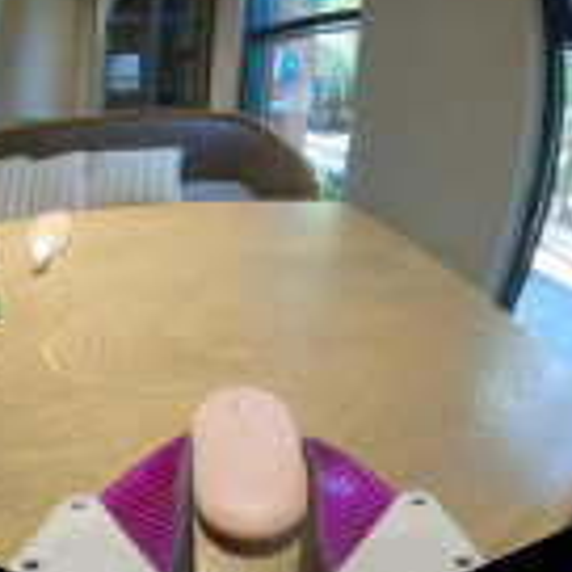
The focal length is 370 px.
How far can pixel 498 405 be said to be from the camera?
10.16 inches

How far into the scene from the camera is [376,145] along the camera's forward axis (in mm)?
1138

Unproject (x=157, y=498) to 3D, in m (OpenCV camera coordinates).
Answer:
(-0.038, 0.065, 0.095)

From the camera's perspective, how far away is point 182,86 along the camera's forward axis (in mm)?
2313

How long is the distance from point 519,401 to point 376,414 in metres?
0.15

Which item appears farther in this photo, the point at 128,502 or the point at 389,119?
the point at 389,119

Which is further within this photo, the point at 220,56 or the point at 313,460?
the point at 220,56

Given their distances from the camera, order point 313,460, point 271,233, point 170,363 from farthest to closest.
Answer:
point 271,233 > point 170,363 > point 313,460

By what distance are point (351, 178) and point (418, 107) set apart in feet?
1.29

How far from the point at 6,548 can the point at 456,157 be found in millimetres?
1110

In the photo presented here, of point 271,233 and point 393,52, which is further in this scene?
point 393,52

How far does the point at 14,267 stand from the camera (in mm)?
346

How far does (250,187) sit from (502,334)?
3.691 feet

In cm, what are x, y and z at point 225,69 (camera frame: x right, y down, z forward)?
(-35.6, -143.5, 210.0)

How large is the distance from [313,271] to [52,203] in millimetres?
970

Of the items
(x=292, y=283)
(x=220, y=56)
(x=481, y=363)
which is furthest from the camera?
(x=220, y=56)

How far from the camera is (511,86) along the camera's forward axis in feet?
2.21

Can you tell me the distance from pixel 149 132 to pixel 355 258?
1.15 metres

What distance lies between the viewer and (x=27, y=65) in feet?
5.85

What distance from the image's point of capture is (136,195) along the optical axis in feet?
3.48

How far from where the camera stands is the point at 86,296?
316 millimetres

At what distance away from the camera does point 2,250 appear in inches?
14.99

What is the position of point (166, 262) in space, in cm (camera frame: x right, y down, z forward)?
(-13.3, -2.7, 39.6)
